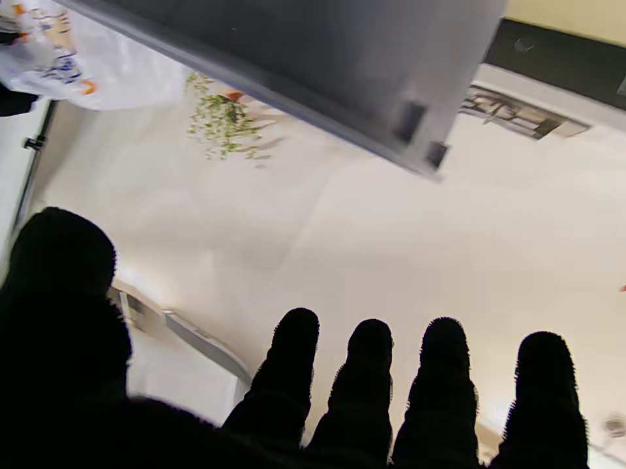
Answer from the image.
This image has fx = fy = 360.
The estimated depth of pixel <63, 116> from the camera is 0.751 m.
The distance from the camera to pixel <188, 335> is 0.621 m.
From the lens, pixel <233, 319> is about 0.593 m away.
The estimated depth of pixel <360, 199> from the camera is 0.558 m.
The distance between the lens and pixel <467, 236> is 0.517 m.
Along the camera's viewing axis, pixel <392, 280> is 0.534 m out.
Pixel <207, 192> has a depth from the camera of 0.627 m.
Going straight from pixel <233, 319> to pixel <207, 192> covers 0.225 m.
